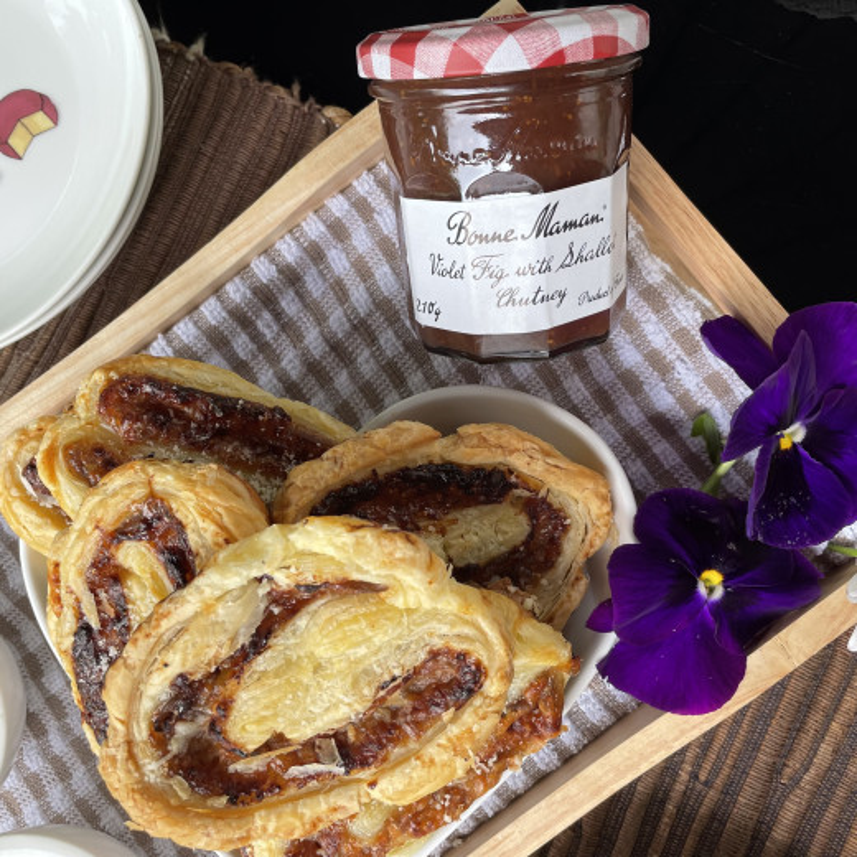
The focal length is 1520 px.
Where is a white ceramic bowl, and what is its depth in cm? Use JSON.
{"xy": [571, 447], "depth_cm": 38.2}
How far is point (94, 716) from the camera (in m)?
0.358
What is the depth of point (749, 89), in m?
0.456
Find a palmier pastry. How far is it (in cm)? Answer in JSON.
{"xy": [302, 686], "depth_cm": 33.9}
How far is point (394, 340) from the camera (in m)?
0.422
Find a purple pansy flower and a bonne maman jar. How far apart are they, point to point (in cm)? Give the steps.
Purple pansy flower: at (694, 600), depth: about 38.9 cm
Bonne maman jar: at (510, 173), depth: about 34.8 cm
Difference in the image plane: about 11.3 cm
Depth difference = 38.9 - 34.8 = 4.1 cm
Total distance = sqrt(difference in the image plane^2 + depth difference^2) = sqrt(11.3^2 + 4.1^2) = 12.0 cm
